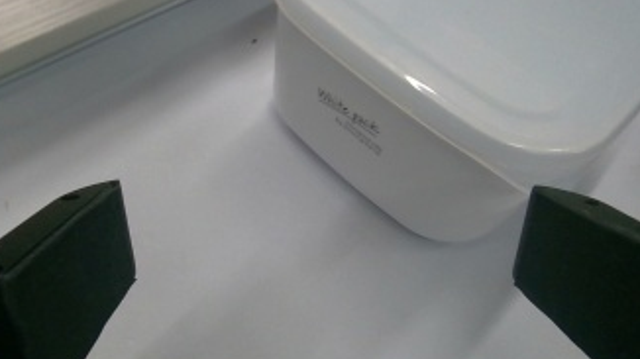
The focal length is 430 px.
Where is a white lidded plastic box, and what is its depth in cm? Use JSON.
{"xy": [476, 85], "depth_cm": 10.8}
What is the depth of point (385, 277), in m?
0.151
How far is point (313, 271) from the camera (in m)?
0.149
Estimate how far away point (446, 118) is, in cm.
10.4
